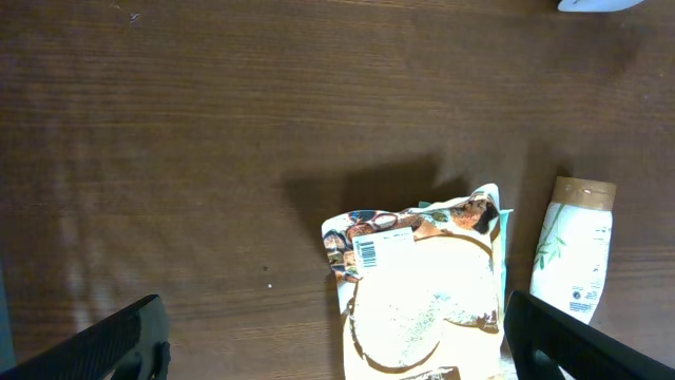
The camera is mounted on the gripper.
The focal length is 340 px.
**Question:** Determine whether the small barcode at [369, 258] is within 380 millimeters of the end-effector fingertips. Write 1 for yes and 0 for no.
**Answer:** 1

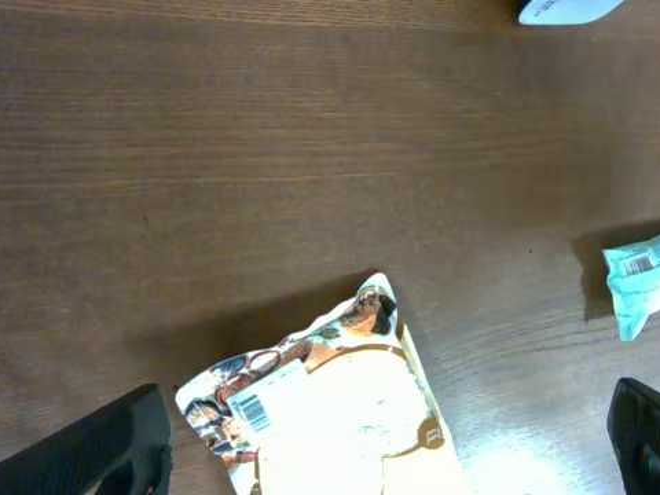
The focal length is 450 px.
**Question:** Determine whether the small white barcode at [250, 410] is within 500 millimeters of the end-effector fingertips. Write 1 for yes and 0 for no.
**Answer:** 1

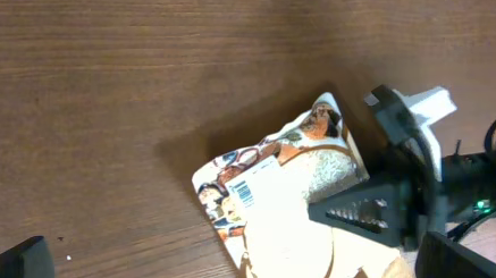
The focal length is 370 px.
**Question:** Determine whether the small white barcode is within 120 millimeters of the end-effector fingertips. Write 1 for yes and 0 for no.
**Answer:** 0

